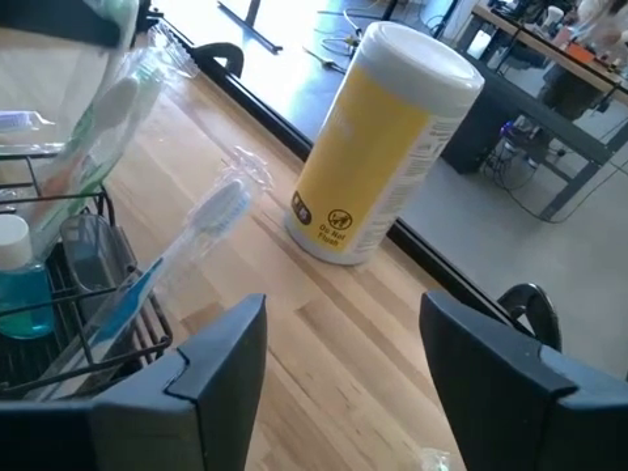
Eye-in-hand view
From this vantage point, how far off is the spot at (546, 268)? Maybe 2.308 m.
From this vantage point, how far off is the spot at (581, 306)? Maybe 2.162 m.
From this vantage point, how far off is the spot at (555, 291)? Maybe 2.185 m.
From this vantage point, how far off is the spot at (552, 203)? Maybe 2.799 m.
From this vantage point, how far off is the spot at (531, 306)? Maybe 0.463 m.
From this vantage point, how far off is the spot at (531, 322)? Maybe 0.456 m.
